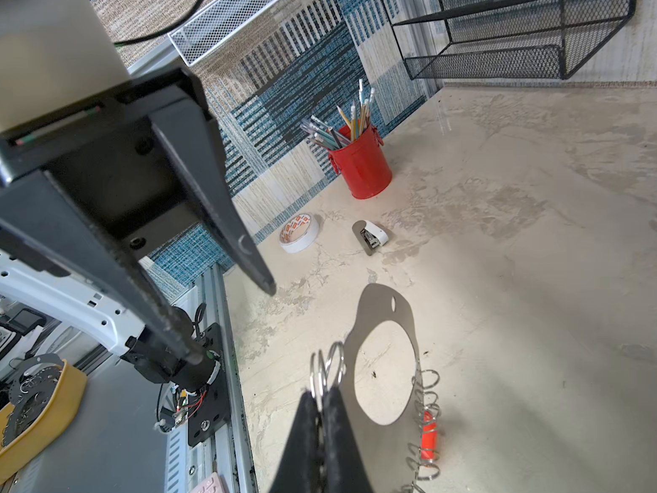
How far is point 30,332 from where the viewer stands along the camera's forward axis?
3.475 ft

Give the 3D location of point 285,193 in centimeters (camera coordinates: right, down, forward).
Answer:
(-11.4, -13.0, 74.4)

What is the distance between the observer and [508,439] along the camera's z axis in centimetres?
25.2

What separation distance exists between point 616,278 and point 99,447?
80.2cm

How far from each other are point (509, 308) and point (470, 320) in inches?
1.61

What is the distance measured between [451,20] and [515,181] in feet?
1.326

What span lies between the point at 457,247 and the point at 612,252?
0.490 ft

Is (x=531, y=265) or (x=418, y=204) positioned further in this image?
(x=418, y=204)

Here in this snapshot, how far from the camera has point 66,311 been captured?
0.351m

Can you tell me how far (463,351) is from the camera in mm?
313

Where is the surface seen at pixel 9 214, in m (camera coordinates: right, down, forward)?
(-0.116, -0.011, 0.099)

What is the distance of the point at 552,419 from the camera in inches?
9.68

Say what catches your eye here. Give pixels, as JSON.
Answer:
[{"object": "grey band", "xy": [384, 316]}]

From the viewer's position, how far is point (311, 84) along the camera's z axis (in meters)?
0.657

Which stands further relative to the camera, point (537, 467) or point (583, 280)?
point (583, 280)

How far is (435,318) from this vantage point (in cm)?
35.2

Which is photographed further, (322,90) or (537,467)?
(322,90)

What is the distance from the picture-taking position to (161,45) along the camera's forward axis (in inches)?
19.99
